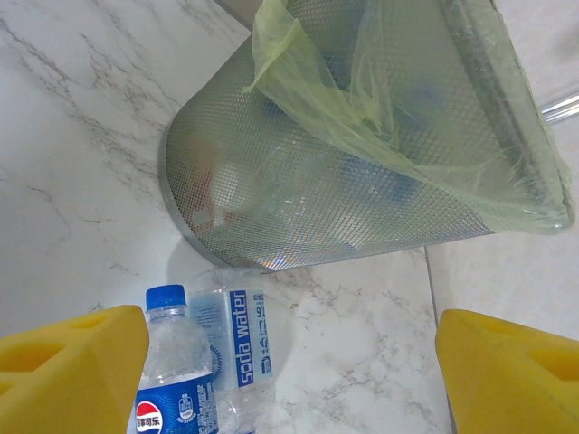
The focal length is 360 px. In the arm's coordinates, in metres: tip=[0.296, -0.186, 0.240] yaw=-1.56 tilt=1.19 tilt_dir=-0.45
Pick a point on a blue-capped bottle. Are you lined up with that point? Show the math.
Blue-capped bottle: at (175, 397)
Where the gripper would land if lowered straight down: (39, 360)
Error right in the image ≈ 0.074 m
Error up in the image ≈ -0.021 m
Image right, in the arm's axes = (cos(yaw), sin(yaw)) = (cos(-1.56), sin(-1.56)) = (0.011, -1.000)
Image up, in the arm's axes = (-sin(yaw), cos(yaw)) = (1.000, 0.011)
Move = error right × image right + error up × image up = 0.074 × (0.011, -1.000) + (-0.021) × (1.000, 0.011) = (-0.020, -0.074) m
Target = tip + move = (0.296, -0.186) + (-0.020, -0.074) = (0.276, -0.260) m
Distance to move = √((-0.020)² + (-0.074)²) = 0.077 m
Lined up (within 0.02 m)? 0.077 ≥ 0.02, so no
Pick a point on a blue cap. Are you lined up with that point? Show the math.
Blue cap: at (164, 296)
Where the gripper would land if lowered straight down: (39, 360)
Error right in the image ≈ 0.062 m
Error up in the image ≈ 0.049 m
Image right, in the arm's axes = (cos(yaw), sin(yaw)) = (cos(-1.56), sin(-1.56)) = (0.011, -1.000)
Image up, in the arm's axes = (-sin(yaw), cos(yaw)) = (1.000, 0.011)
Move = error right × image right + error up × image up = 0.062 × (0.011, -1.000) + 0.049 × (1.000, 0.011) = (0.050, -0.061) m
Target = tip + move = (0.296, -0.186) + (0.050, -0.061) = (0.346, -0.247) m
Distance to move = √(0.050² + (-0.061)²) = 0.079 m
Lined up (within 0.02 m)? 0.079 ≥ 0.02, so no
